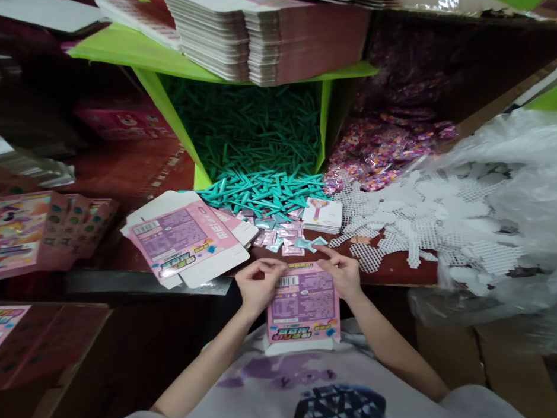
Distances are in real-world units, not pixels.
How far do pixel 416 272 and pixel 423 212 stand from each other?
197 millimetres

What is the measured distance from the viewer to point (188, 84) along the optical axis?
51.3cm

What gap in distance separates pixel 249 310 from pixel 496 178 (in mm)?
746

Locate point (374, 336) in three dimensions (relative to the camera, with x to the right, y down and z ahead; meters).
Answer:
(0.158, 0.279, 0.297)

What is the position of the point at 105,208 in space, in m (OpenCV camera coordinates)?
(-0.392, -0.002, 0.496)

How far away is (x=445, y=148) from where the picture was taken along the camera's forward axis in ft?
1.60

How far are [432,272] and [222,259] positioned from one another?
50.7 centimetres

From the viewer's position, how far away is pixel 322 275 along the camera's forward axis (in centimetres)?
33.2

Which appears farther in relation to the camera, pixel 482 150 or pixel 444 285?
pixel 444 285

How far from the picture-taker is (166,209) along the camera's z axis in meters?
0.50

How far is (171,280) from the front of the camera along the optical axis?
406 millimetres

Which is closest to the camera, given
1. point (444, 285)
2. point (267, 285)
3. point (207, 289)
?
point (267, 285)

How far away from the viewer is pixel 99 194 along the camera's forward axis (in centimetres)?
58.7

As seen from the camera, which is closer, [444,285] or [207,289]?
[444,285]

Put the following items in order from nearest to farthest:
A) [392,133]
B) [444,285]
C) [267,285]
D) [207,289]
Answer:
[267,285] → [444,285] → [392,133] → [207,289]

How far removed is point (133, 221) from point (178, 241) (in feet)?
0.43

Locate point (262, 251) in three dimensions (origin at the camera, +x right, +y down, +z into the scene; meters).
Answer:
(-0.035, 0.139, 0.473)

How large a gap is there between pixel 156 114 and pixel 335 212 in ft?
2.19

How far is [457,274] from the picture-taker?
0.42 metres

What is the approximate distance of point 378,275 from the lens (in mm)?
429

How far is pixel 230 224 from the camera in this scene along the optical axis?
1.560ft

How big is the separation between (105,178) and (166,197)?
239 mm
